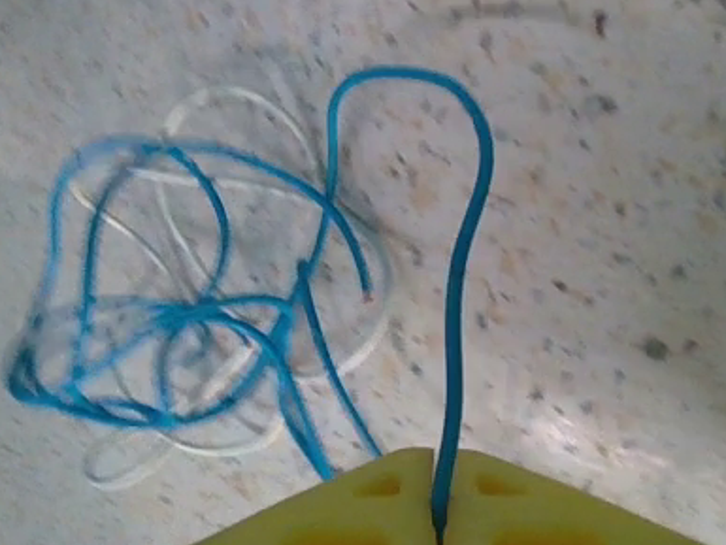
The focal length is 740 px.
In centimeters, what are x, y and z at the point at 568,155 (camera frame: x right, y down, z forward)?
(3.2, -1.8, 11.0)

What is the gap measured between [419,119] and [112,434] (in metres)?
0.152

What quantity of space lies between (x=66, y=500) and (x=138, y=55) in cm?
15.6

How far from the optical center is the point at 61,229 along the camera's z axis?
232 mm

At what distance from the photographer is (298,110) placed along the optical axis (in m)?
0.150

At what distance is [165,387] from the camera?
19.9 cm

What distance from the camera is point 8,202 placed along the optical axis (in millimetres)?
256

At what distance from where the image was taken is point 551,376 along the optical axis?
0.120 meters

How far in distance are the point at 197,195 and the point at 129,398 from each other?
0.073m

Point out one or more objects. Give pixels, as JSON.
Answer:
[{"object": "blue strand", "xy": [470, 225]}]

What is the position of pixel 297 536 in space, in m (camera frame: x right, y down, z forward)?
(-0.006, 0.025, 0.075)

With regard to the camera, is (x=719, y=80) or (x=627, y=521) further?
(x=719, y=80)

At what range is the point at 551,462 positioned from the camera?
0.123 m

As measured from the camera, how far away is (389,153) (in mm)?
135

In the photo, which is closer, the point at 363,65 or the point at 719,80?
the point at 719,80

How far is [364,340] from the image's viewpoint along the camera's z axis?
0.488 ft

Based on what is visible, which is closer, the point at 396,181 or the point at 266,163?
the point at 396,181

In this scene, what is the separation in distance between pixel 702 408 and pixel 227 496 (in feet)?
0.417
